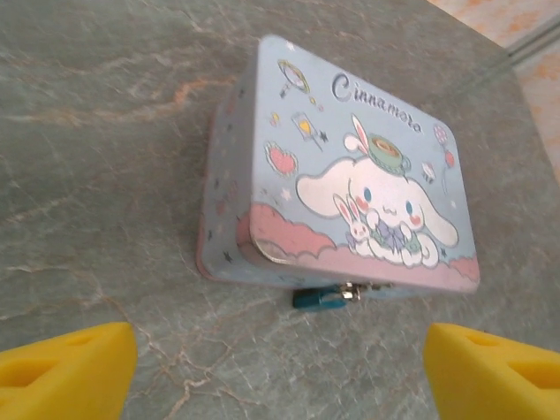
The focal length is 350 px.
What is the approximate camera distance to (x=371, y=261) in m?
0.178

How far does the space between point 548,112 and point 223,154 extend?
758 millimetres

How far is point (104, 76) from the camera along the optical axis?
0.211 metres

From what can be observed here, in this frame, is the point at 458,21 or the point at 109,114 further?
the point at 458,21

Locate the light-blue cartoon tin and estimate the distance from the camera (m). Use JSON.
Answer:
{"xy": [351, 183], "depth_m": 0.188}

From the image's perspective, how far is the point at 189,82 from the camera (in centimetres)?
24.4

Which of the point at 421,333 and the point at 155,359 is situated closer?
the point at 155,359

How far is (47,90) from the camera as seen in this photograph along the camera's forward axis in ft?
0.623

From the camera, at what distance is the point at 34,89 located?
0.612ft

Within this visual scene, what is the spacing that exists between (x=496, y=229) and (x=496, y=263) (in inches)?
1.92

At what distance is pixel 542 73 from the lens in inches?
27.45

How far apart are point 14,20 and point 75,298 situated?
16.0 centimetres

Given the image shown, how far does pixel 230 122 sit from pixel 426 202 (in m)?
0.131

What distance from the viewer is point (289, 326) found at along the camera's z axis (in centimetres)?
22.7

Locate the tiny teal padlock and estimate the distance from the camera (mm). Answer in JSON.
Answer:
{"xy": [319, 297], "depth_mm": 215}

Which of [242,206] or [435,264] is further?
[435,264]

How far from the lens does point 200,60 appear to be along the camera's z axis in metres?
0.256

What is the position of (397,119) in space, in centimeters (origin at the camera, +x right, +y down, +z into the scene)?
(7.9, -6.0, 23.3)

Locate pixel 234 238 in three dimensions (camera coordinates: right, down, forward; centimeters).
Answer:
(-2.1, 1.3, 15.8)
